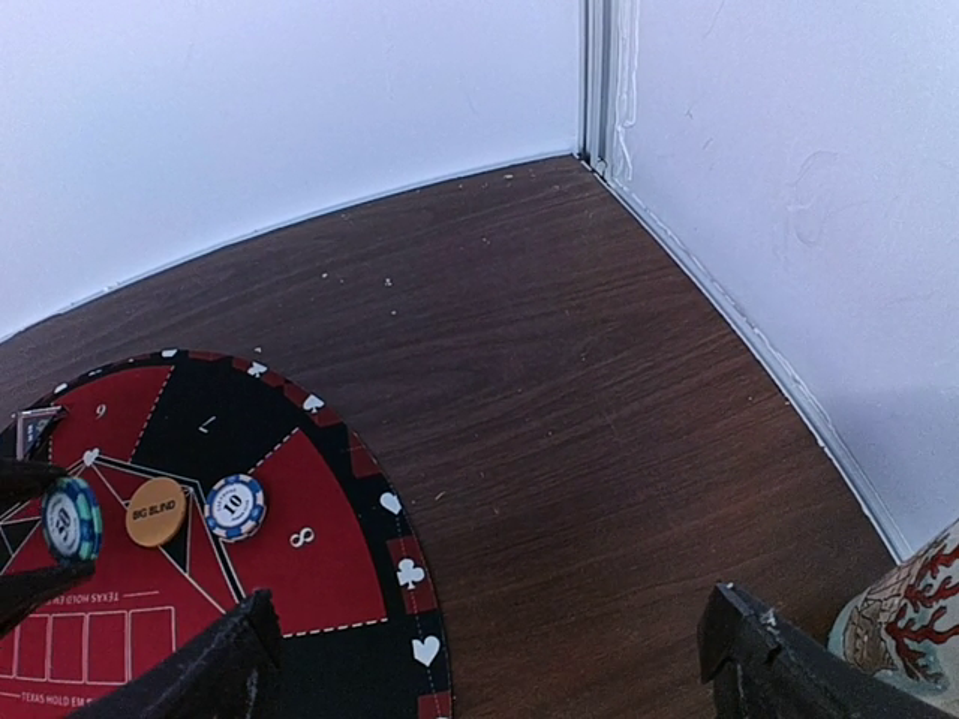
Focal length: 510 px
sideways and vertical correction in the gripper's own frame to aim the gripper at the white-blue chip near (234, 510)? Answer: 14.6 cm left, 9.7 cm down
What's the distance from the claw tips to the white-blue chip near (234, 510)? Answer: 22.2 cm
